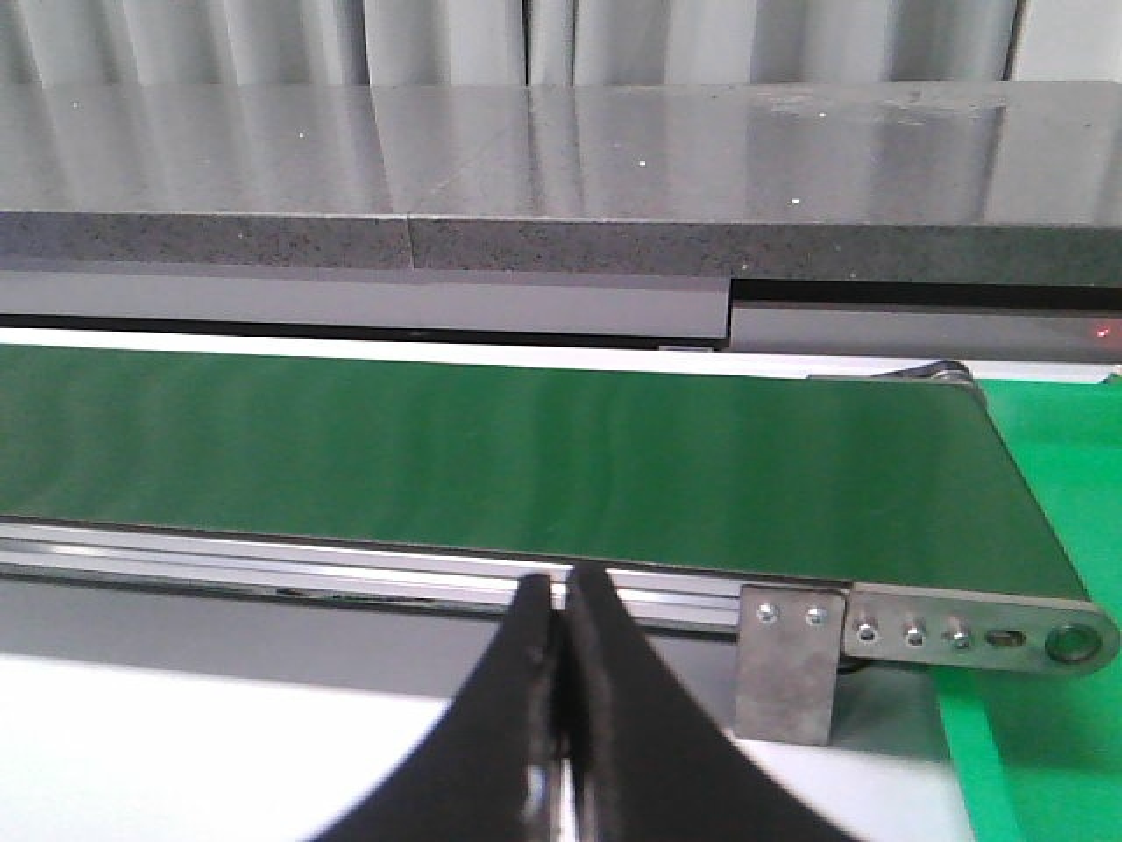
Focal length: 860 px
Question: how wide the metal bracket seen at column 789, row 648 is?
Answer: 33 mm

